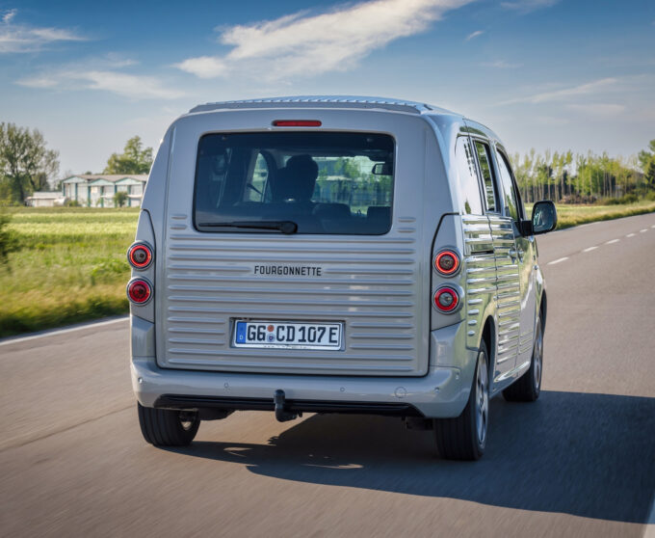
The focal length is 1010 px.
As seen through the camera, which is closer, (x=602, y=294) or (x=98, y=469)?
(x=98, y=469)

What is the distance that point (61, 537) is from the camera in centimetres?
411

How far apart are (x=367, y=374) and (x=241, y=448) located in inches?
43.6

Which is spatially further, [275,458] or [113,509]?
[275,458]

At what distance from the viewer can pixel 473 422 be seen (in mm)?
5422

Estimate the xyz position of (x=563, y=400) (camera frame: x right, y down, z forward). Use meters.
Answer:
(1.77, 0.98, 7.56)

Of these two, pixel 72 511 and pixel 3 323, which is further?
pixel 3 323

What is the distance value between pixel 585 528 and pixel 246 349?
189cm

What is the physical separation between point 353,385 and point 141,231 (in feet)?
4.55

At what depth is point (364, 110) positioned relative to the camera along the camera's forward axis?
17.3 ft

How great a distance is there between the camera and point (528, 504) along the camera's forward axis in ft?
15.4

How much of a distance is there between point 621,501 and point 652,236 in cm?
3263

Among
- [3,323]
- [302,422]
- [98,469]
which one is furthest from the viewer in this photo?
[3,323]

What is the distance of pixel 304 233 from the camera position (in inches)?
204

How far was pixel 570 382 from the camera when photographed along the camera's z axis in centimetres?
834

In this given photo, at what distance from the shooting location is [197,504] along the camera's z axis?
4.61 metres

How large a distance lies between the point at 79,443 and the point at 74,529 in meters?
1.74

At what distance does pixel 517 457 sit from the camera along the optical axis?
570 centimetres

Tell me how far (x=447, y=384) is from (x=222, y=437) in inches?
65.6

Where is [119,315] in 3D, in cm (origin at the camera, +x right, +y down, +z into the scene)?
(-268, 60, 1303)

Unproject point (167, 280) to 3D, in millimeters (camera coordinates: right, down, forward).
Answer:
(-841, 58, 5301)

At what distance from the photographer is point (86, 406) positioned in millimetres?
7062

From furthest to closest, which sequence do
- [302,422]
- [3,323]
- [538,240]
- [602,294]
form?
[538,240] > [602,294] > [3,323] > [302,422]
